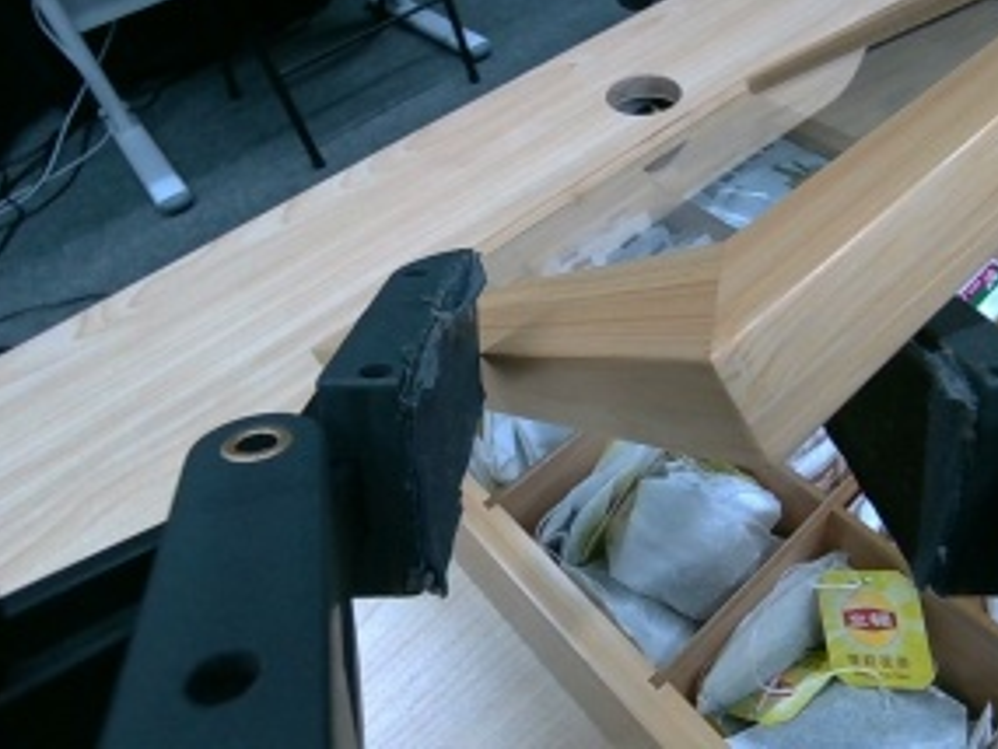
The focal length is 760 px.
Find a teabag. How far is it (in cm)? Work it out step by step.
Position in the image: (691, 540)
Opposite edges: (648, 593), (732, 477)
Apparent span = √((732 − 648)² + (593 − 477)²) = 143 px
True span ≈ 4.3 cm
Distance = focal length × true span / apparent span = 760 × 4.3 / 143 = 22.9 cm
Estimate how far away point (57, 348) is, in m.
0.393
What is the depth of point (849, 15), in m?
0.553
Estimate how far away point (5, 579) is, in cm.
30.3
